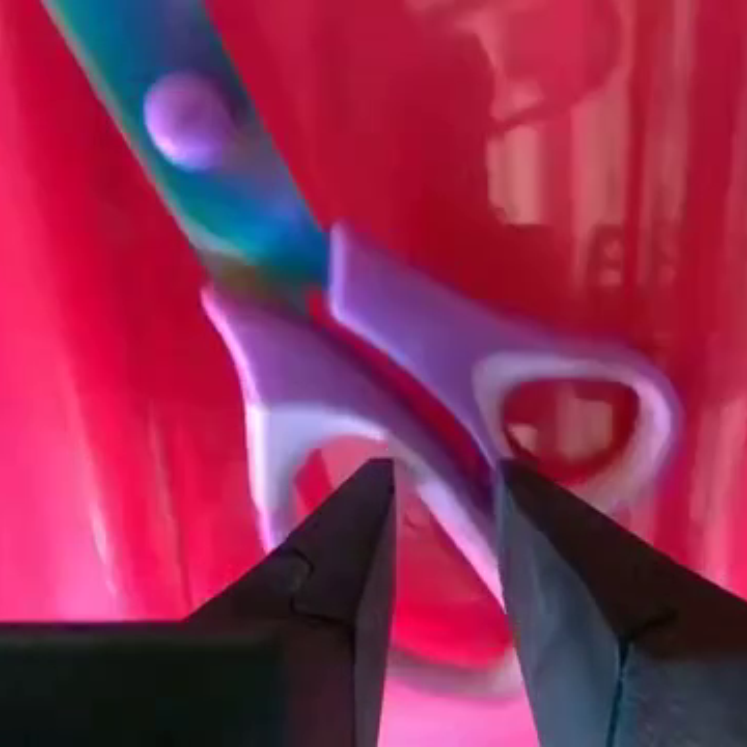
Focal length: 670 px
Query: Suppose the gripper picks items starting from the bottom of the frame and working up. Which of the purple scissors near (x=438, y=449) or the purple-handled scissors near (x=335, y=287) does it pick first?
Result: the purple scissors
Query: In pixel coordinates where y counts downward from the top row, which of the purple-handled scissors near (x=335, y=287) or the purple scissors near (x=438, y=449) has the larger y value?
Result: the purple scissors
